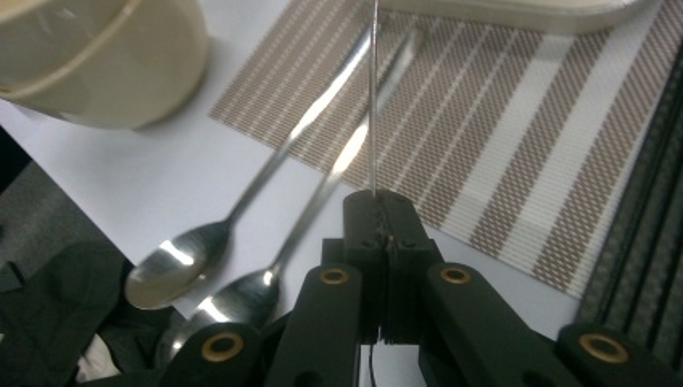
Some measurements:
which one is more distant the surface at <82, 329> or the woven brown-and-white striped placemat at <517, 162>
The surface at <82, 329>
How much distance lies between the surface at <335, 107> and the woven brown-and-white striped placemat at <517, 162>, point to point, in meters?
0.088 m
Which one is deeper in the image, the surface at <20, 165> or the surface at <525, 289>?
The surface at <20, 165>
